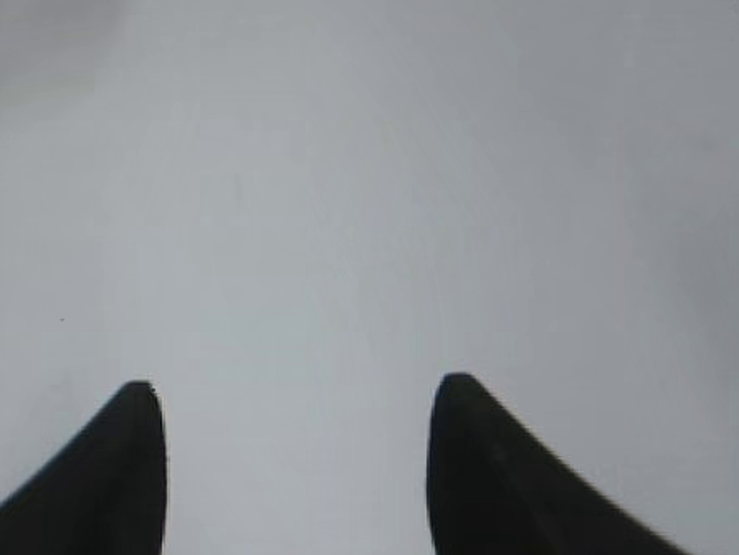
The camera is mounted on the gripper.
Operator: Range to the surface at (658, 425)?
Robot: Its depth is about 357 mm.
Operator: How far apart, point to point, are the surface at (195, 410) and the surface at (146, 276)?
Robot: Around 73 mm.
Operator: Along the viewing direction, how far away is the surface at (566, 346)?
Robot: That's 373 mm.
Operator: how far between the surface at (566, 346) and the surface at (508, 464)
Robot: 290 mm or so.
